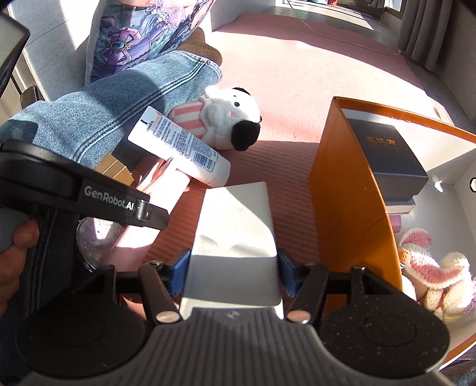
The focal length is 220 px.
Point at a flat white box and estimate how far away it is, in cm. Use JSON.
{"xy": [234, 214], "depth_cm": 15.0}
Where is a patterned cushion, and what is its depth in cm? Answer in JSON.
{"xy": [142, 32], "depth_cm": 22.6}
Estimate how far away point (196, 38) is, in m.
0.409
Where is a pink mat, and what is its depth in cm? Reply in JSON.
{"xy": [297, 74], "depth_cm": 41.6}
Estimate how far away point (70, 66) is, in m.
0.262
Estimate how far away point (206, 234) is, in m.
0.136
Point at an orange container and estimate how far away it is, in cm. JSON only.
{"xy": [348, 202], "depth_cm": 15.2}
